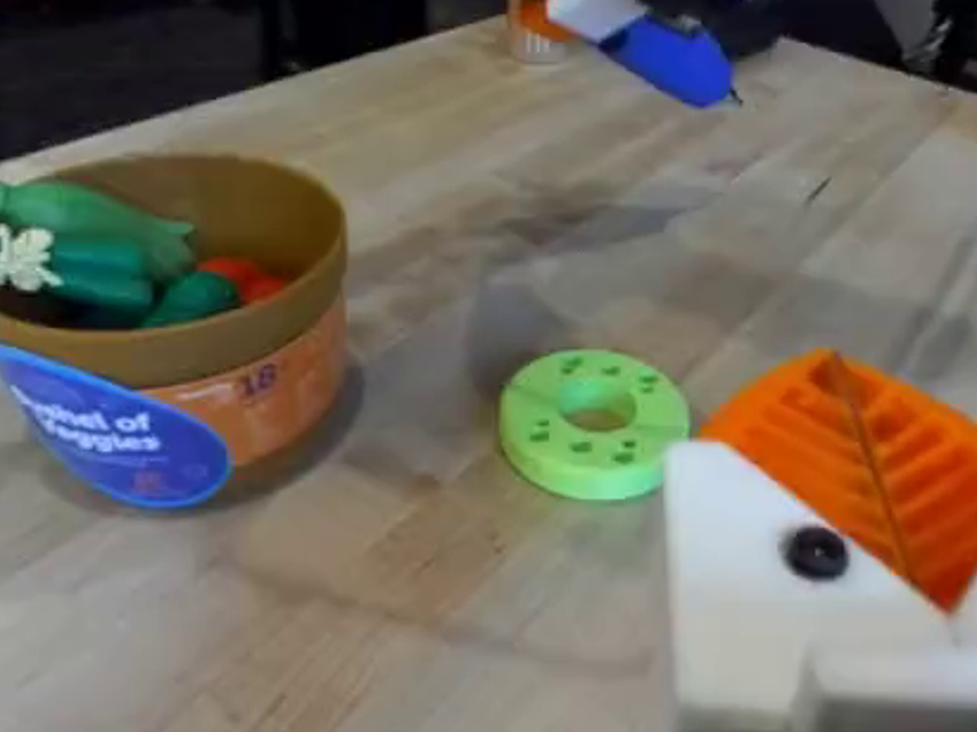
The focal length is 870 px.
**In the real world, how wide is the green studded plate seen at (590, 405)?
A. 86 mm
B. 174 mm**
A.

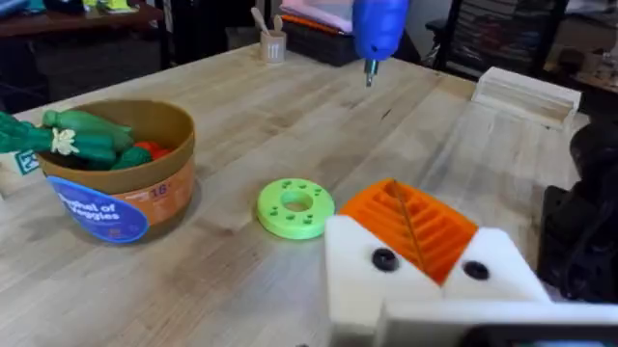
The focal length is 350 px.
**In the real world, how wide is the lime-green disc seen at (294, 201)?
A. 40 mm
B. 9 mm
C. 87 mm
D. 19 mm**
C.

